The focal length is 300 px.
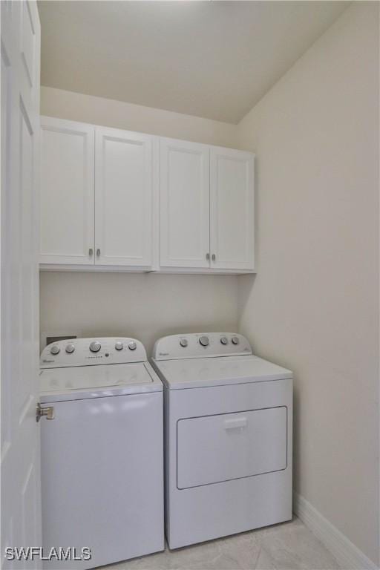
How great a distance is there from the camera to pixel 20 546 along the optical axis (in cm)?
83

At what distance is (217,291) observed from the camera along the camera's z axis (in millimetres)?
2430

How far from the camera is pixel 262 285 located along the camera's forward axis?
212cm

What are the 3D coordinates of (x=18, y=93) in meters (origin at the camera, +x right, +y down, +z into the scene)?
(-0.47, -0.52, 0.80)

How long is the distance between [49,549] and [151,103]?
2.68 m

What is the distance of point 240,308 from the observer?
2.44m

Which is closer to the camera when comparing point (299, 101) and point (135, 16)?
point (135, 16)

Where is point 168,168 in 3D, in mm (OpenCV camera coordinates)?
(-144, -762, 1948)

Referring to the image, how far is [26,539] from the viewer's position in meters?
0.90

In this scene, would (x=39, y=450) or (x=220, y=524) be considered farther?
(x=220, y=524)

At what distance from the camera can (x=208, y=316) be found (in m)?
2.40

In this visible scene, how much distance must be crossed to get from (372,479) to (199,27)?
7.54ft

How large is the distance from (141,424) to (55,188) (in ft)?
4.55

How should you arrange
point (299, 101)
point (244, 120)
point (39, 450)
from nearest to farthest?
point (39, 450)
point (299, 101)
point (244, 120)

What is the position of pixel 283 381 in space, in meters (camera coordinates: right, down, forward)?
(0.53, 0.54, 1.68)

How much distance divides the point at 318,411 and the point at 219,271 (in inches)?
41.3

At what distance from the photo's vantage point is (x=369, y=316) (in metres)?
1.32

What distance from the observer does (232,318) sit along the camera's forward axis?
2.48 metres

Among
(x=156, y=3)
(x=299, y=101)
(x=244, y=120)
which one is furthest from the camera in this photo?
(x=244, y=120)

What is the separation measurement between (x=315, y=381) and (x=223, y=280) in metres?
1.09

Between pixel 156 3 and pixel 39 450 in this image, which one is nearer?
pixel 39 450

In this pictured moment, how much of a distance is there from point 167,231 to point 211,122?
1115mm

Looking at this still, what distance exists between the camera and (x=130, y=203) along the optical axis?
6.14 ft
